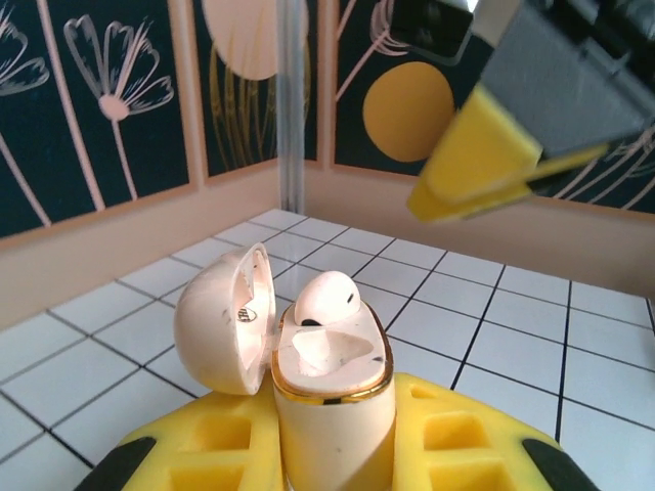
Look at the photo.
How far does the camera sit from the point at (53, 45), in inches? 18.6 inches.
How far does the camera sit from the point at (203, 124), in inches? 27.3 inches.
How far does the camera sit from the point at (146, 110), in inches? 23.5 inches.
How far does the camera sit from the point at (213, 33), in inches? 26.2 inches.
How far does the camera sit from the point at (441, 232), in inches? 31.5 inches.
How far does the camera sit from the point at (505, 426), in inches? 2.6 inches.
